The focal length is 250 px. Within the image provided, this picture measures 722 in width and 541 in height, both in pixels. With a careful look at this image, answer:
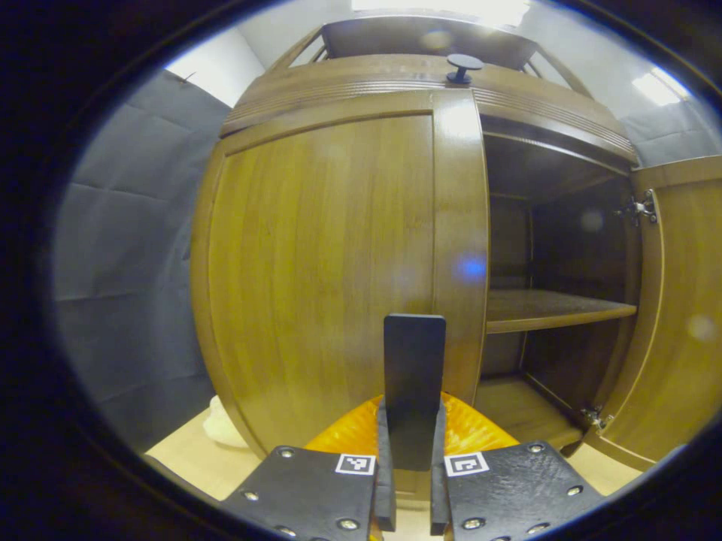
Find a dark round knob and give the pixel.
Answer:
(463, 68)

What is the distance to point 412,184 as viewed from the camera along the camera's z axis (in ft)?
0.477

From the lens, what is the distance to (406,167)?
14.6 centimetres

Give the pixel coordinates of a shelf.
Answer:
(553, 307)

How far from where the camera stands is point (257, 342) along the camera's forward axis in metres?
0.190

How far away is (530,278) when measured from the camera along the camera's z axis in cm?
49.8

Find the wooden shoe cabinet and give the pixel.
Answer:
(403,82)

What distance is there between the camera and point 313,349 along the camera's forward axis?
0.565ft

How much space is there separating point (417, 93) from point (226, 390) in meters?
0.379

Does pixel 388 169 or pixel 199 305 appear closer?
pixel 388 169

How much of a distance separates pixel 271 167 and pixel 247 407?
0.275m

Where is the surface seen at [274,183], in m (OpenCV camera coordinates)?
(-0.074, -0.081, 0.180)

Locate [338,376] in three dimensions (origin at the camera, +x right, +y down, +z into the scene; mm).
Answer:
(-20, 91, 167)

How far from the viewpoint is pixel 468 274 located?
134 millimetres

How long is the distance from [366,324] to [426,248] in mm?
69

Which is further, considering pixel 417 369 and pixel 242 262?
pixel 242 262

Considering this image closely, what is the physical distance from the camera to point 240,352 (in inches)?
7.82

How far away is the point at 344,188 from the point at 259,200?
7.9 cm

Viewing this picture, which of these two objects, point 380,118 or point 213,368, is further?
point 213,368

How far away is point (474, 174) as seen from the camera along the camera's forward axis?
0.130 metres
